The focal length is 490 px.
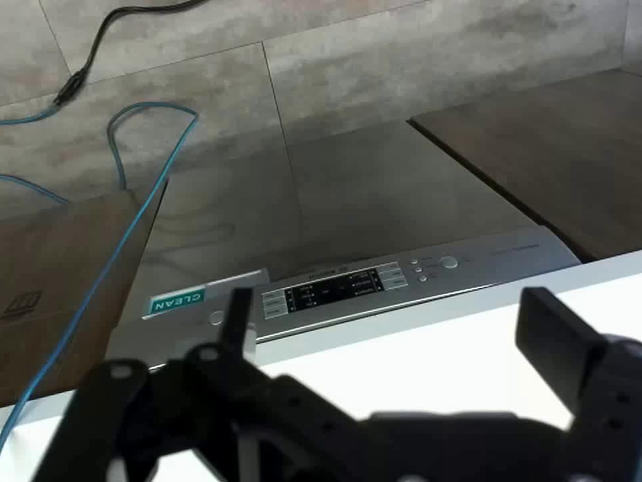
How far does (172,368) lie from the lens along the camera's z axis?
116mm

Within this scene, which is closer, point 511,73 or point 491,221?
point 491,221

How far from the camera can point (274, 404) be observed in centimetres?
9.0

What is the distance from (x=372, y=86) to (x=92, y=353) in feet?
3.056

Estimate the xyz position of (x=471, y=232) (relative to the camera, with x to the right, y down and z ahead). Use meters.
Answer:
(0.207, -0.011, 0.687)

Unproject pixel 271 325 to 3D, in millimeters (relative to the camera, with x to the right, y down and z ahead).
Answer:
(-58, 98, 562)

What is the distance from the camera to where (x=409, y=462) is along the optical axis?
7.5cm

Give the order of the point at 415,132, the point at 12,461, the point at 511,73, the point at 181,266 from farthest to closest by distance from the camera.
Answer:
the point at 511,73, the point at 415,132, the point at 181,266, the point at 12,461

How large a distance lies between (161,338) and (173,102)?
0.775 m

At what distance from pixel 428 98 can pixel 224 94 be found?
0.524 m

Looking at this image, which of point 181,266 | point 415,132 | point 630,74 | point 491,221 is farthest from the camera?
point 630,74

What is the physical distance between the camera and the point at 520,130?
99.3 centimetres

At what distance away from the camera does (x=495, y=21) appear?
4.036 ft

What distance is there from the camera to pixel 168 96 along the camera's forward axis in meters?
1.183

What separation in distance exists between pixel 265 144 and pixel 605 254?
878 mm

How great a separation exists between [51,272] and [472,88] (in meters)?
1.082

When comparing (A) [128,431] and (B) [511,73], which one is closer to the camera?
(A) [128,431]

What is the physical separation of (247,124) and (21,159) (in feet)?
1.881

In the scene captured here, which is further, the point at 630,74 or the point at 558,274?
the point at 630,74

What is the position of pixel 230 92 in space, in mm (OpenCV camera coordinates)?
(-224, -368, 1203)

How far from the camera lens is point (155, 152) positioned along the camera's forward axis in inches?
48.85

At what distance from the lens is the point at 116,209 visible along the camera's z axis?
3.557ft

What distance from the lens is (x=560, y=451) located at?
7.9 cm
